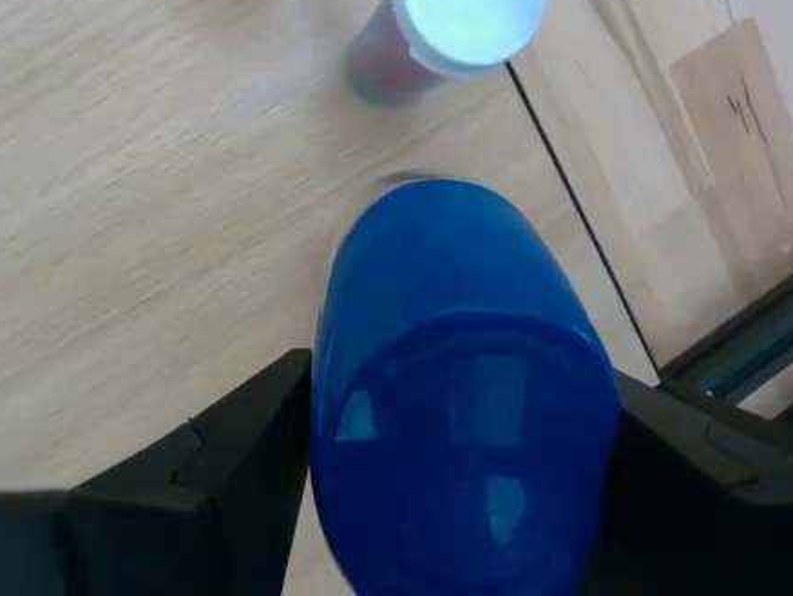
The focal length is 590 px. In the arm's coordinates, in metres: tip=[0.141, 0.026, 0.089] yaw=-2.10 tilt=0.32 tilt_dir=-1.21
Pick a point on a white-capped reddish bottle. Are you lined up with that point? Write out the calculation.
White-capped reddish bottle: at (455, 8)
Going straight down, the gripper lands at: (434, 373)
Gap right in the image: about 0.001 m
Gap up in the image: about 0.063 m
Image right, in the arm's axes = (cos(yaw), sin(yaw)) = (cos(-2.10), sin(-2.10)) = (-0.505, -0.863)
Image up, in the arm's axes = (-sin(yaw), cos(yaw)) = (0.863, -0.505)
Move = gap right * image right + gap up * image up = 0.001 * (-0.505, -0.863) + 0.063 * (0.863, -0.505) = (0.054, -0.033) m
Target = tip + move = (0.141, 0.026) + (0.054, -0.033) = (0.195, -0.007) m
Distance to move = sqrt(0.054^2 + (-0.033)^2) = 0.063 m
Lined up (within 0.02 m)? 0.063 >= 0.02, so no
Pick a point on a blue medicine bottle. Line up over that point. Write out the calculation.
Blue medicine bottle: at (460, 370)
Going straight down, the gripper lands at: (434, 373)
Gap right in the image: about -0.008 m, after correcting for the viewing angle (in raw pixels, the point is right of the landing spot)
Gap up in the image: about 0.010 m
Image right, in the arm's axes = (cos(yaw), sin(yaw)) = (cos(-2.10), sin(-2.10)) = (-0.505, -0.863)
Image up, in the arm's axes = (-sin(yaw), cos(yaw)) = (0.863, -0.505)
Move = gap right * image right + gap up * image up = -0.008 * (-0.505, -0.863) + 0.010 * (0.863, -0.505) = (0.013, 0.002) m
Target = tip + move = (0.141, 0.026) + (0.013, 0.002) = (0.154, 0.028) m
Distance to move = sqrt(0.013^2 + 0.002^2) = 0.013 m
Lined up before moving (within 0.02 m)? 0.013 < 0.02, so yes
